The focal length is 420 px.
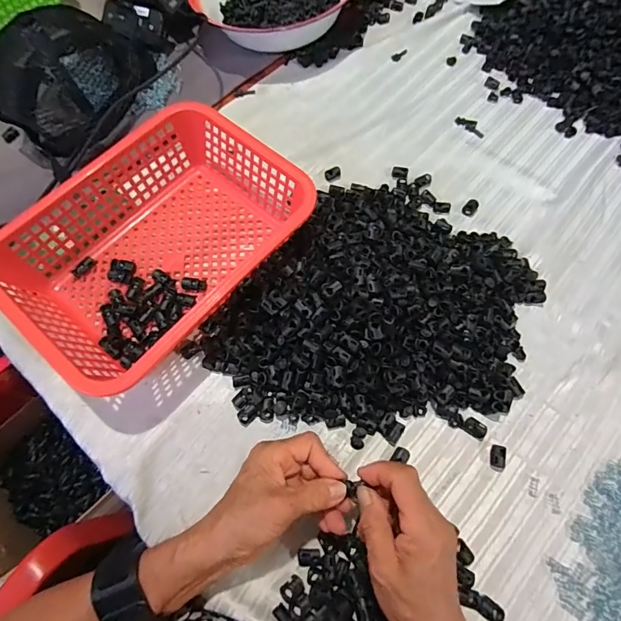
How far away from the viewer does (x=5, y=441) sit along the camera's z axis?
0.738 metres

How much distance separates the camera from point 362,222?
0.465 metres

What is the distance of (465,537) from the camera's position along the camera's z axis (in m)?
0.378

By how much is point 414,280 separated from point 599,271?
22.5 centimetres

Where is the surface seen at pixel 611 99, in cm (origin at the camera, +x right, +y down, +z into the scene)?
(39.6, -27.9, 55.9)

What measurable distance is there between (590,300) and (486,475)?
227 millimetres

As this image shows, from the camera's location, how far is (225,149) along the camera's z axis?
49.1 cm

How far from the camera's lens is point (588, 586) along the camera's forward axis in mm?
363

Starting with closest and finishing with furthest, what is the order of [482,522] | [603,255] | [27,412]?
[482,522]
[603,255]
[27,412]

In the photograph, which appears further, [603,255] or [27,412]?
[27,412]

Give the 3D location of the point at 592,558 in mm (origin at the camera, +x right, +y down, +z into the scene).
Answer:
(242, 213, 370)

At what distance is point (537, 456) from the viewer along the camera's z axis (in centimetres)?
40.1

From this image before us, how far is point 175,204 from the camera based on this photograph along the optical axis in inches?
20.37

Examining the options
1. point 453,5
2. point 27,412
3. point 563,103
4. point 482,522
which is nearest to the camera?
point 482,522

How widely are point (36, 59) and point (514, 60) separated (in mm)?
642

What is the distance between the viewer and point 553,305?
18.13 inches

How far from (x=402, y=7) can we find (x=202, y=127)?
16.70 inches

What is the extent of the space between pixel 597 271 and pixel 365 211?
0.268 meters

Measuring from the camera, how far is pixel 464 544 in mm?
373

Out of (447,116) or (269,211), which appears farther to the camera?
(447,116)

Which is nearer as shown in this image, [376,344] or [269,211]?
[376,344]

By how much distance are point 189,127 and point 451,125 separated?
346 mm

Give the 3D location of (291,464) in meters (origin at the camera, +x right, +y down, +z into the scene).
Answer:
(-0.015, 0.122, 0.333)
